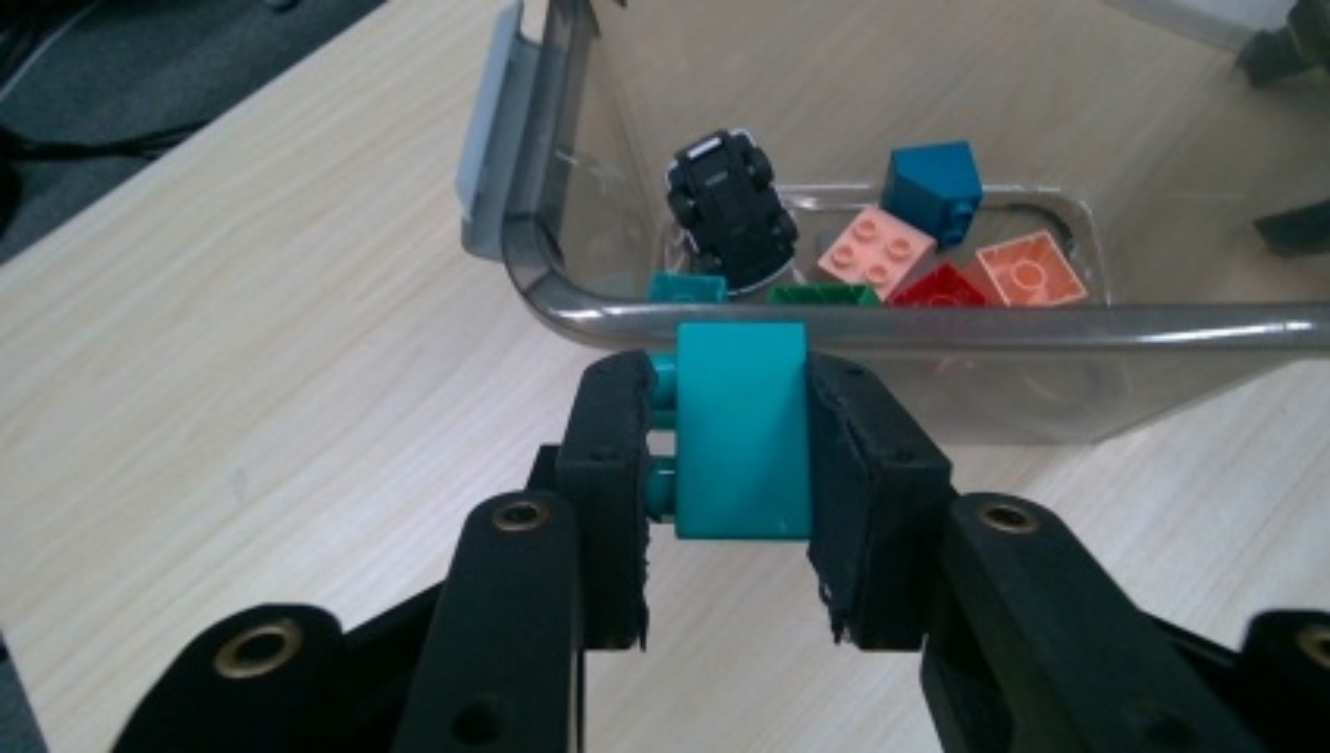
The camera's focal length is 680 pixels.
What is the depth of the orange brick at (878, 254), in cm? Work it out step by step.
Real size ≈ 3.0 cm
Endpoints: (848, 226), (901, 275)
Size in the image = √((901 - 848)² + (275 - 226)²) = 72 px
Distance = focal length · real size / size in the image = 680 · 3.0 / 72 = 28.3 cm
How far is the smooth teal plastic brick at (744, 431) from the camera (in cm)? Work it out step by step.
Real size ≈ 1.8 cm
Endpoints: (679, 431), (804, 431)
Size in the image = 804 - 679 = 125 px
Distance = focal length · real size / size in the image = 680 · 1.8 / 125 = 9.8 cm
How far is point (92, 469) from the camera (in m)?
0.32
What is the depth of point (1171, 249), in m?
0.29
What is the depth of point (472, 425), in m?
0.30
